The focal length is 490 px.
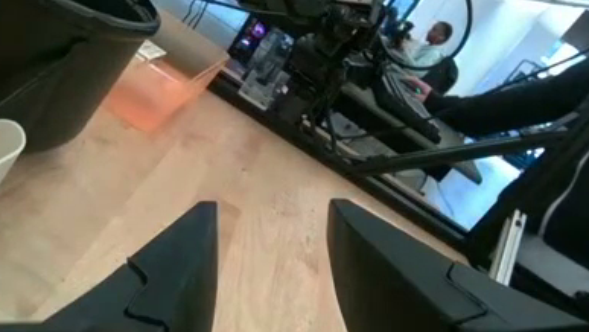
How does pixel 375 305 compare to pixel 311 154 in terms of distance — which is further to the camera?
pixel 311 154

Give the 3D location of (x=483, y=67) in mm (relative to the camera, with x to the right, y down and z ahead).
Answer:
(1667, -889, 4628)

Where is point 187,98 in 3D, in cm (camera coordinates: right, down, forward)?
(-13.0, -8.2, 58.4)

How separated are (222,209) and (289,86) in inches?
13.97

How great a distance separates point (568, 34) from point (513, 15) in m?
0.455

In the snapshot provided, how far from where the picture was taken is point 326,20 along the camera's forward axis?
62.3 centimetres

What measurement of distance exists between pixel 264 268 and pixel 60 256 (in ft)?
0.581

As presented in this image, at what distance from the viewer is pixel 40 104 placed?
0.313 m

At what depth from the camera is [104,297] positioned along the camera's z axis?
0.206 feet

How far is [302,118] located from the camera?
0.780 metres

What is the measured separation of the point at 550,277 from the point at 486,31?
4.156 m

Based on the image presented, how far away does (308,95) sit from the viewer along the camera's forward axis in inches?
30.02

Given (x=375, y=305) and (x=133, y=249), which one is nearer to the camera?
(x=375, y=305)

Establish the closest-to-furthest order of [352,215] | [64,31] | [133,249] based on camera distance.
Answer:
[352,215]
[64,31]
[133,249]

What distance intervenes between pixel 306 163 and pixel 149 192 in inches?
12.57

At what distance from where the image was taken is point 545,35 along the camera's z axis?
14.720 ft

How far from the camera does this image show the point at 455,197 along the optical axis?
922 mm

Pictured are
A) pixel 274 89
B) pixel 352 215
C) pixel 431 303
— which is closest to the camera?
pixel 431 303

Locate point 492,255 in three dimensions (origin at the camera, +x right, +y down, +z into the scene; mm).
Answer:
(290, 131, 792)

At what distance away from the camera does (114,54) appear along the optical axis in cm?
32.9

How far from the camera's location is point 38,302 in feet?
0.845

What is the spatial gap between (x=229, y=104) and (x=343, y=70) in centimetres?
17.5

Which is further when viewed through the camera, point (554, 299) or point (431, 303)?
point (554, 299)
